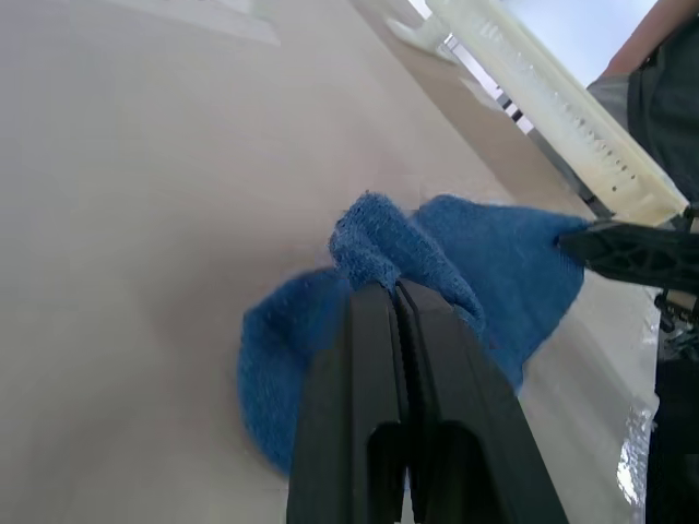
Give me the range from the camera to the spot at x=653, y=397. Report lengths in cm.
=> 32.4 cm
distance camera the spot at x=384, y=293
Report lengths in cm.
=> 8.7 cm
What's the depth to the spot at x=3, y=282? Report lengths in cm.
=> 10.2 cm
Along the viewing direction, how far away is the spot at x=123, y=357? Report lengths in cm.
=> 10.9 cm
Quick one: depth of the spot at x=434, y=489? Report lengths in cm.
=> 6.5 cm
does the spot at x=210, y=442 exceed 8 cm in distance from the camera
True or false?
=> true
